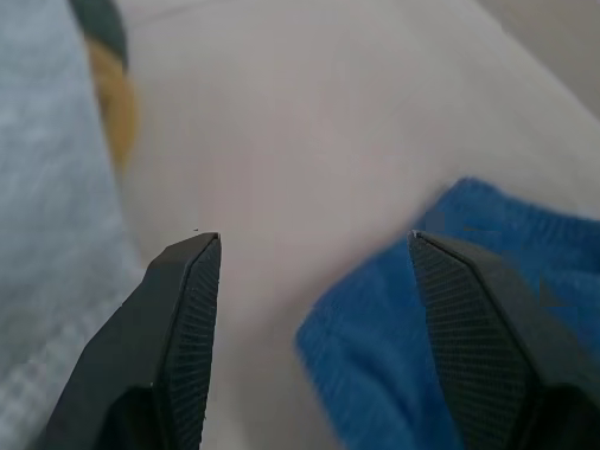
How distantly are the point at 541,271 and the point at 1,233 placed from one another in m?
0.206

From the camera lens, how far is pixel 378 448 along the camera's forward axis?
127mm

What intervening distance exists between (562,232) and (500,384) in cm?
17.1

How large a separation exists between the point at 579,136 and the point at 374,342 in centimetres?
24.8

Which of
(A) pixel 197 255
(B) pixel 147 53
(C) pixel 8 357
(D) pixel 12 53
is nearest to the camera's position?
(A) pixel 197 255

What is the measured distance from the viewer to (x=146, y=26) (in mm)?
199

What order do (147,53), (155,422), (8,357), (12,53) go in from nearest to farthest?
(155,422)
(8,357)
(12,53)
(147,53)

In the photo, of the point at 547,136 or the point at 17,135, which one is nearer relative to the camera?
the point at 17,135

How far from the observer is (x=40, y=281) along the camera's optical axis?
0.116 meters

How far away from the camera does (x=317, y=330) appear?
5.67 inches

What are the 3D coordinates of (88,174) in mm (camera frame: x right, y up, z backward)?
(-63, 15, -135)

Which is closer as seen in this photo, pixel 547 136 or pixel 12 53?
pixel 12 53

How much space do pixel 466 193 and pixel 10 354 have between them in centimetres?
19.0

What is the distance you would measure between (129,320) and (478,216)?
180 mm

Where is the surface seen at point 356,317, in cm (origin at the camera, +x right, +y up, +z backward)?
(1.8, -3.0, -15.3)

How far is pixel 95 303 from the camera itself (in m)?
0.123

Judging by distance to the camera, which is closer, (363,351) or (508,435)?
(508,435)

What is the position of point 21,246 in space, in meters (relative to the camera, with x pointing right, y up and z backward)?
(-0.072, -0.006, -0.115)

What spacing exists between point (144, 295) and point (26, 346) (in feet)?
0.196

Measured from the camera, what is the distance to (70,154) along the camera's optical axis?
13.2 cm

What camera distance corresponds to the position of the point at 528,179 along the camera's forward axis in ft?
0.851

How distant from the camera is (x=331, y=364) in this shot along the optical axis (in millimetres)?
136

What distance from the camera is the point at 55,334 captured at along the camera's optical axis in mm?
114
